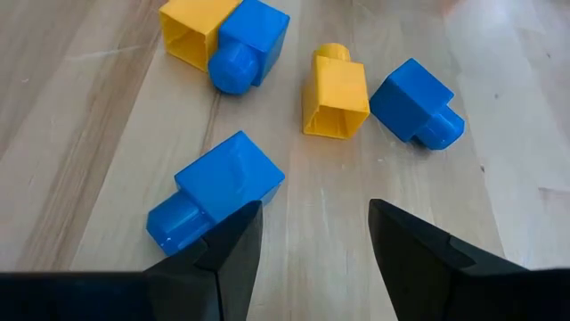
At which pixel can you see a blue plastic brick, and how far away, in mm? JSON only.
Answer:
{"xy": [219, 189], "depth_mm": 124}

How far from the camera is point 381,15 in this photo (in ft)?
0.861

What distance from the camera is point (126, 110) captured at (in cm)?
16.3

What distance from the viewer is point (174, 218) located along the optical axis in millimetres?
118

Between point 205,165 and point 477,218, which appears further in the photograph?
point 477,218

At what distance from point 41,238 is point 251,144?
0.101 meters

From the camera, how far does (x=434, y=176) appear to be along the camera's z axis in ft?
0.632

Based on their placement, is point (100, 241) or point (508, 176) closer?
point (100, 241)

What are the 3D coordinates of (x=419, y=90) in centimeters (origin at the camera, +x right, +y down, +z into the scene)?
(8.2, -4.5, 18.0)

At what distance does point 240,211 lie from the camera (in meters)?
0.095

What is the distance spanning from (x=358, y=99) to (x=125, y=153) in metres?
0.130

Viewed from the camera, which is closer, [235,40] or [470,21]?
[235,40]

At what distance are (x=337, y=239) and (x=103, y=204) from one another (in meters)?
0.119

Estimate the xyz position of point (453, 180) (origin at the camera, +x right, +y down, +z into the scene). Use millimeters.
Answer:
(112, 12, 195)

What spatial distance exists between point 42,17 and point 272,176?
0.178 m

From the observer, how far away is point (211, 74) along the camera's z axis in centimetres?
17.0

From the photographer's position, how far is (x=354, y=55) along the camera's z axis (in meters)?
0.229

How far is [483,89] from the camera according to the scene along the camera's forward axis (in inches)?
9.76
